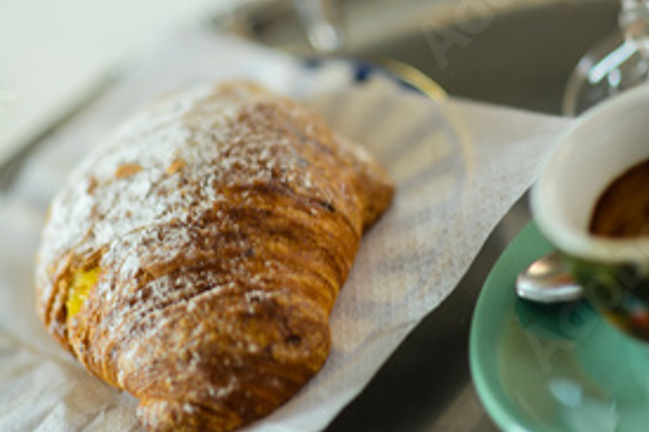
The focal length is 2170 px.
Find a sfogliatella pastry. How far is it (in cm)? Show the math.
Position in the image: (208, 256)
Endpoints: (119, 388), (307, 109)
Span in the image = sqrt((307 - 119)^2 + (388 - 109)^2) = 336 px
True span: about 9.6 cm
Distance from the camera = focal length * true span / span in the image = 2170 * 9.6 / 336 = 62.0 cm
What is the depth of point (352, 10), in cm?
77.1
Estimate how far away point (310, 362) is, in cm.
59.9
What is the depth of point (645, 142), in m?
0.56
